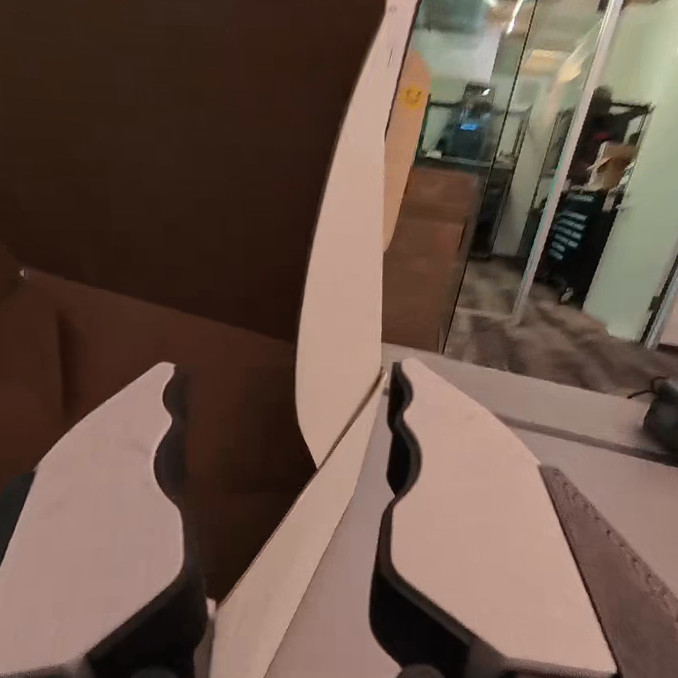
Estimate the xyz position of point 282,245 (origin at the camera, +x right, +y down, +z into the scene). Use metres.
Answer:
(-0.032, -0.047, 0.275)

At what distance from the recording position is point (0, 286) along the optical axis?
1.277 feet

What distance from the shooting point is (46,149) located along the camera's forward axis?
270 mm

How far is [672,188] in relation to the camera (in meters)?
4.15

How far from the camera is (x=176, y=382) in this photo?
118 millimetres

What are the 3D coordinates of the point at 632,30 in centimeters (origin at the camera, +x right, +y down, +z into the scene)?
(256.5, -270.3, 527.5)

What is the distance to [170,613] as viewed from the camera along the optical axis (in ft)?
0.21

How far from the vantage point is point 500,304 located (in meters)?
4.73

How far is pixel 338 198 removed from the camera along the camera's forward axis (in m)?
0.15

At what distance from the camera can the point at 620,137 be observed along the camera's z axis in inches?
202.37

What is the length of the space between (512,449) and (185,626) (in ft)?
0.21

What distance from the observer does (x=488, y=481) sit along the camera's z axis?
0.09 meters

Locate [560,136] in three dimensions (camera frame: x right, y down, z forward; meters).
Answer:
(1.878, -1.715, 4.980)
